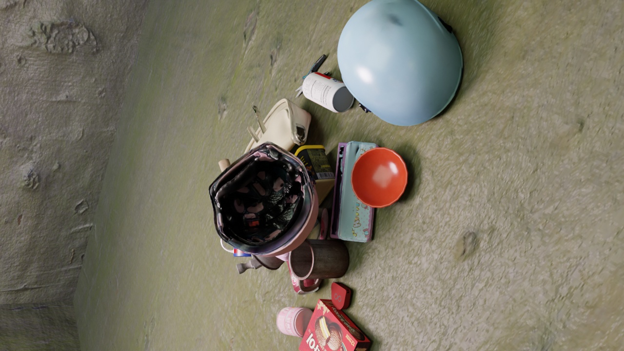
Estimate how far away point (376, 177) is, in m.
0.888
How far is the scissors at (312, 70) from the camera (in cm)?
116.8
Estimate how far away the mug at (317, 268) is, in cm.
99.8
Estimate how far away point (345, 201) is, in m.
0.935
